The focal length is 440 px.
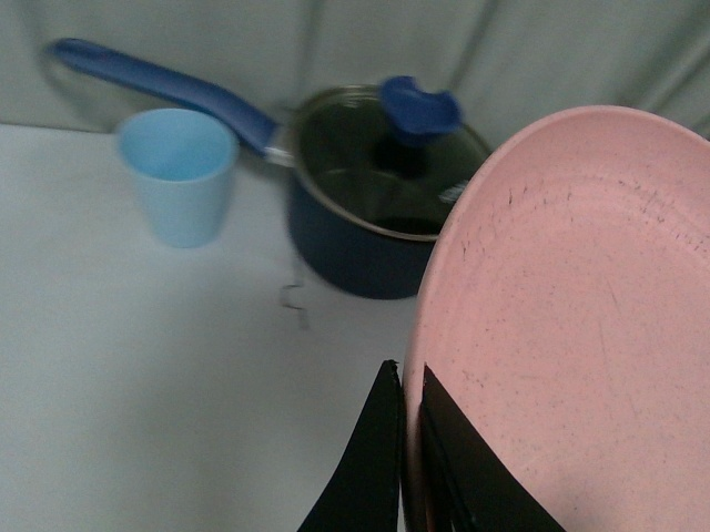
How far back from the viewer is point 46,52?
31.8cm

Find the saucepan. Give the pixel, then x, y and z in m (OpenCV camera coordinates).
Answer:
[366, 233], at (0.008, -0.026, 0.295)

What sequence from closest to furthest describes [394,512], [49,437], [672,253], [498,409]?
1. [394,512]
2. [498,409]
3. [672,253]
4. [49,437]

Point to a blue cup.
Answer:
(178, 175)

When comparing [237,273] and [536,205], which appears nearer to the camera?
[536,205]

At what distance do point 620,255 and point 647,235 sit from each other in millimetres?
20

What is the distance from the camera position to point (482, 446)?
2.88 inches

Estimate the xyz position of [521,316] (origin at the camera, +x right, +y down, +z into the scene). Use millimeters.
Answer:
(52, 14, 137)

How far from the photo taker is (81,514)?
0.241 m

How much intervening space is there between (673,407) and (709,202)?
87 mm

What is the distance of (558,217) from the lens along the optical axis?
0.514ft

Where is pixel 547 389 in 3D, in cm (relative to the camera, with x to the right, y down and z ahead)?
(5.8, 3.5, 13.3)

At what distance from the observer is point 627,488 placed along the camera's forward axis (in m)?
0.134

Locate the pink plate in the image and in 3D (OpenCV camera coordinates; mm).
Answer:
(577, 331), at (73, 20, 145)

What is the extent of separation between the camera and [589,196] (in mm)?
165

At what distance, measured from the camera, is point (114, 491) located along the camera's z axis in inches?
9.85

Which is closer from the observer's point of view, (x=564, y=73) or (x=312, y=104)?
(x=312, y=104)

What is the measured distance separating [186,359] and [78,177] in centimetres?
19.5

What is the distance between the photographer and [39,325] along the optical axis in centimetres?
29.6

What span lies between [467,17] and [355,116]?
11.3cm
